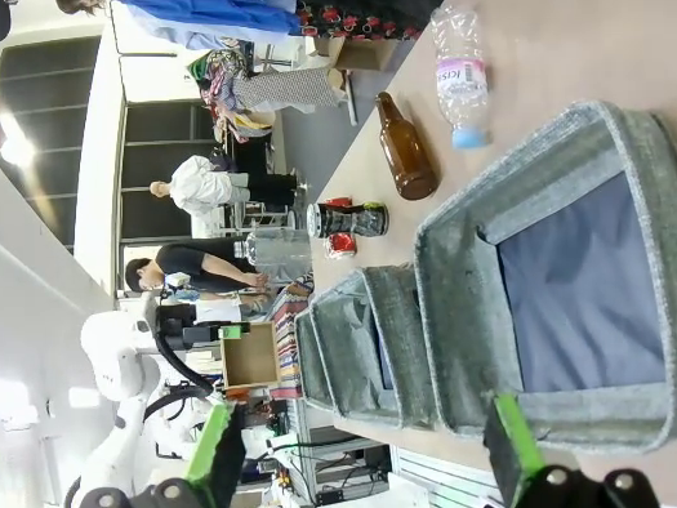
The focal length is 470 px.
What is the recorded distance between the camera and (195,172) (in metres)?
3.997

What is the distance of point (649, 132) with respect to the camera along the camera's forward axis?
247mm

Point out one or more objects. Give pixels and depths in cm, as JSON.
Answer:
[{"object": "dark can", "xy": [352, 219], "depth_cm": 76.3}]

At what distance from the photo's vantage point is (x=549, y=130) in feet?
0.954

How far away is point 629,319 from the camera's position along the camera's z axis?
0.310 metres

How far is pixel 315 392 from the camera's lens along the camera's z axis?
1110 millimetres

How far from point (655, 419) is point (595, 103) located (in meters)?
0.228

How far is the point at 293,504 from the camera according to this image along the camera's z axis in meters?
2.326

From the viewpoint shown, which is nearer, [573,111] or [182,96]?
[573,111]

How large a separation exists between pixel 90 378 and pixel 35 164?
2498 mm

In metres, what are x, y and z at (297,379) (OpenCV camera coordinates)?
(-0.214, 0.642, 2.318)

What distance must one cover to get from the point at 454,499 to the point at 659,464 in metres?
0.666

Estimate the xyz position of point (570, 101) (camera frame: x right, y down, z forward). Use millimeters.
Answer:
(204, -138, 362)

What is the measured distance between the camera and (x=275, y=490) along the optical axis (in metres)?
2.765

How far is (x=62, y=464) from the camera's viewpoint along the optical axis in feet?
9.737

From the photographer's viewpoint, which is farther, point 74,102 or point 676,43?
point 74,102

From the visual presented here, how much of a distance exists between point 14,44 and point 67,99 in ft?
3.654

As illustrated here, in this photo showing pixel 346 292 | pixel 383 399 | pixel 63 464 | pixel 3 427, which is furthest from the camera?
pixel 63 464
